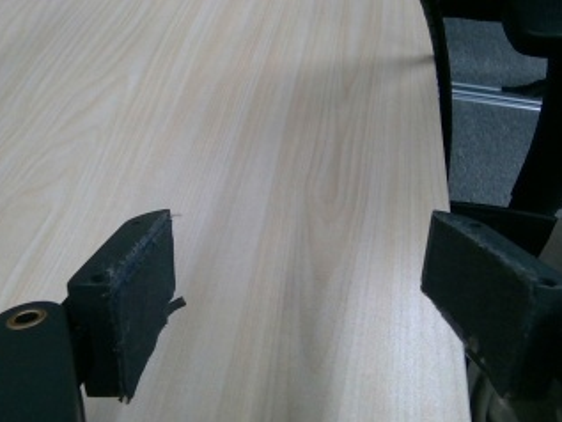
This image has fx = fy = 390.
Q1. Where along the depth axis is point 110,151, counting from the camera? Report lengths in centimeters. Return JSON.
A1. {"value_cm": 24.7}

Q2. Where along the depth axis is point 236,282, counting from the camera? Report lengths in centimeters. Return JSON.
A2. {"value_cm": 19.9}

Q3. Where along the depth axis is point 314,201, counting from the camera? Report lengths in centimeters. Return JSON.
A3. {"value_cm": 23.1}

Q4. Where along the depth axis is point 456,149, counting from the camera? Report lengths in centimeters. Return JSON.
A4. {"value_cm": 120.5}

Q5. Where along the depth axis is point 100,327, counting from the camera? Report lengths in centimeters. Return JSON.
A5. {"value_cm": 6.8}

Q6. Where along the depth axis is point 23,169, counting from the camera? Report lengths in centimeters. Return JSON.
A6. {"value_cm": 23.6}

